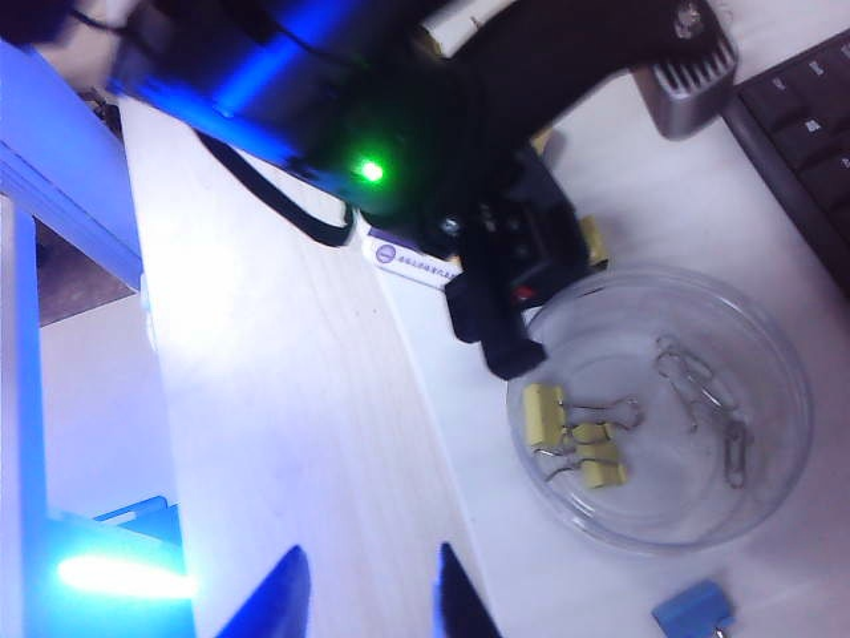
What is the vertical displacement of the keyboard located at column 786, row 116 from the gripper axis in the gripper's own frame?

up by 13 mm

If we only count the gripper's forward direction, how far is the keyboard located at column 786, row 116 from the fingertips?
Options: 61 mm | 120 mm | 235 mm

235 mm

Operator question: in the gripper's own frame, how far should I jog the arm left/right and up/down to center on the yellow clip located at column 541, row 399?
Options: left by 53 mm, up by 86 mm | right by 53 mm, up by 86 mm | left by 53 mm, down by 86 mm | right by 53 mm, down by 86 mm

right by 53 mm, down by 86 mm

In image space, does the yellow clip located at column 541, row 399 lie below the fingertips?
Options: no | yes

no

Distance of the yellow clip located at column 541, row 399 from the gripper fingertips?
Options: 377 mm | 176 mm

176 mm

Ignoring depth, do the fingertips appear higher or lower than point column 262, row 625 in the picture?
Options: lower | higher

higher

